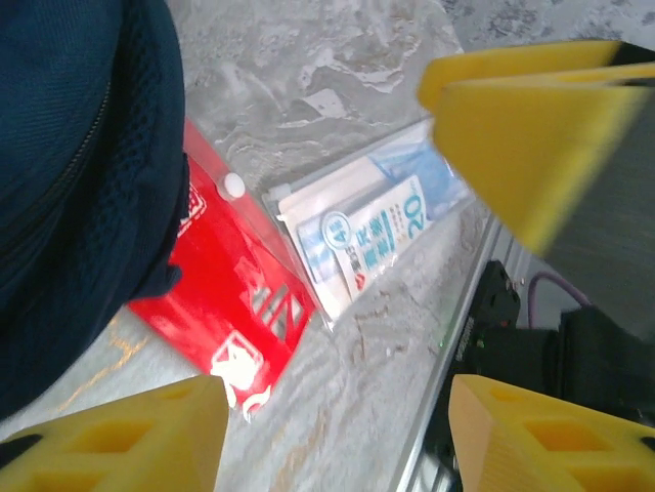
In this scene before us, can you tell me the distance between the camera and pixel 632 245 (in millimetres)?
76

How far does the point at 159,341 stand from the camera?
170 millimetres

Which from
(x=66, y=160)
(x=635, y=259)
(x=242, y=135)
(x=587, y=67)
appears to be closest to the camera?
(x=635, y=259)

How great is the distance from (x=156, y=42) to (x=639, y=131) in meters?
0.13

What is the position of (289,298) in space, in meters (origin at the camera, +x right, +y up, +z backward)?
(-0.023, -0.028, -0.215)

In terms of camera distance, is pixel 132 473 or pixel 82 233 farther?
pixel 82 233

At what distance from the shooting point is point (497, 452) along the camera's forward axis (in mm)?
68

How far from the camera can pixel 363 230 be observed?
260mm

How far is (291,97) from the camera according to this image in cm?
23.9

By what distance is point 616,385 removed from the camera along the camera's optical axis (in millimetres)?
245

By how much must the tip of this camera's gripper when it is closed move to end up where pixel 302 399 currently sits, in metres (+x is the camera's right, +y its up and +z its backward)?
(-0.018, -0.049, -0.127)

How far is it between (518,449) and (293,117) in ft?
0.70

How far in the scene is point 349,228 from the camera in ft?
0.83

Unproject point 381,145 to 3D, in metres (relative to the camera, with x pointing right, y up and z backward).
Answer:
(0.036, 0.074, -0.295)

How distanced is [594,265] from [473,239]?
1.031ft

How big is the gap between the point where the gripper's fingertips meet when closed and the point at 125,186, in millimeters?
84

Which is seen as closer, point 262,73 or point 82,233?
point 82,233

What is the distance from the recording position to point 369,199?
0.27 metres

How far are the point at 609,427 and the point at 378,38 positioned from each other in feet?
1.02

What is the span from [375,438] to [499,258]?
24.6 cm

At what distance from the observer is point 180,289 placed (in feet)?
0.56

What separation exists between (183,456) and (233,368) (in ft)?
0.40

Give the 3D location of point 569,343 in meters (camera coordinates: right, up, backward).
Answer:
(0.166, -0.068, -0.278)

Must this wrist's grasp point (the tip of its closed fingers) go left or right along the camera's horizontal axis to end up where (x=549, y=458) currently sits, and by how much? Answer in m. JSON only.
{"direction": "right", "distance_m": 0.030}

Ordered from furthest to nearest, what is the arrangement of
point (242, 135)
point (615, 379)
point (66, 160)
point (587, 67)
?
point (615, 379)
point (242, 135)
point (587, 67)
point (66, 160)

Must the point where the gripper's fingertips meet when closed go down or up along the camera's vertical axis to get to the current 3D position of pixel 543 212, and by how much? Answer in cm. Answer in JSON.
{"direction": "up", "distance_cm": 4.2}
